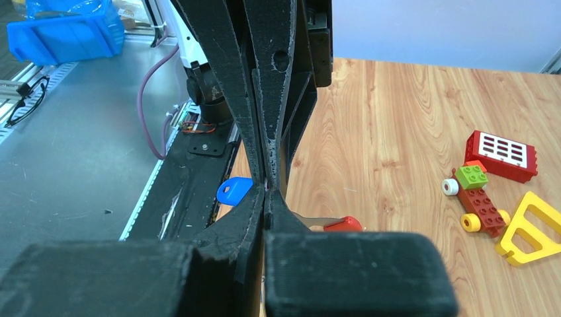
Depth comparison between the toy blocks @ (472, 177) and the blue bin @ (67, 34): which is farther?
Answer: blue bin
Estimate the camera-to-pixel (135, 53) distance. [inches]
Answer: 29.4
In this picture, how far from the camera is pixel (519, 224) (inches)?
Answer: 16.8
